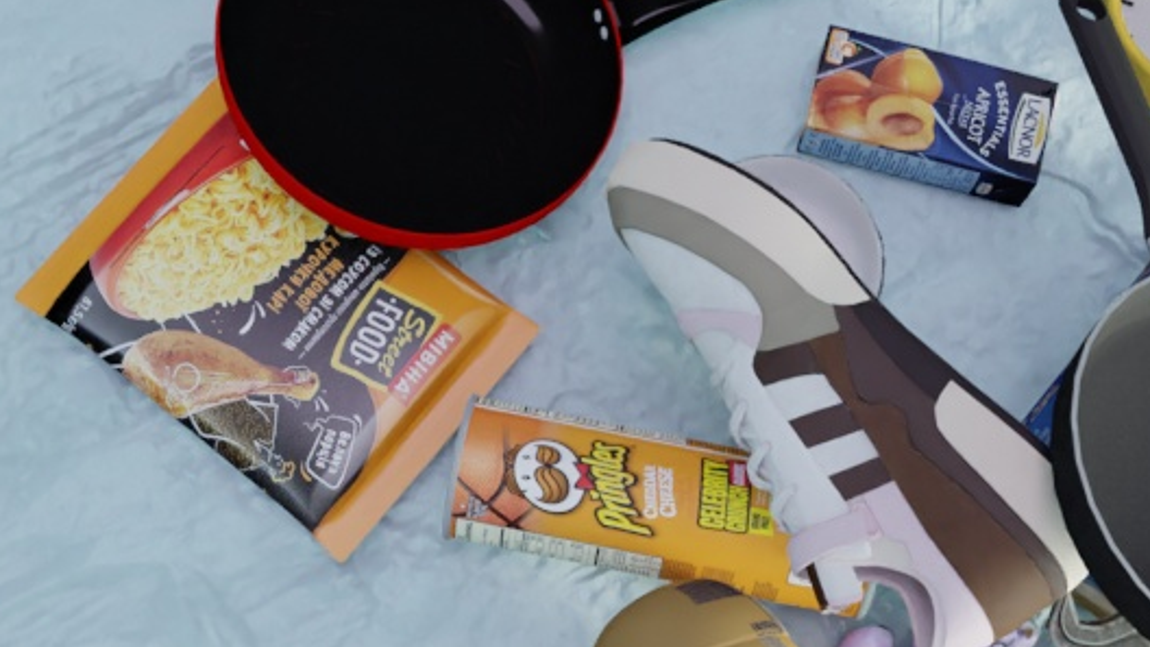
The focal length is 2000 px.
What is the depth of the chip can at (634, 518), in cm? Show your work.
Edges: (447, 528), (817, 600)
Real size across the line of sight ≈ 19.0 cm
Size in pixels = √((817 − 447)² + (600 − 528)²) = 377 px
Depth = focal length × real size ÷ size in pixels = 2000 × 19.0 ÷ 377 = 100.8 cm
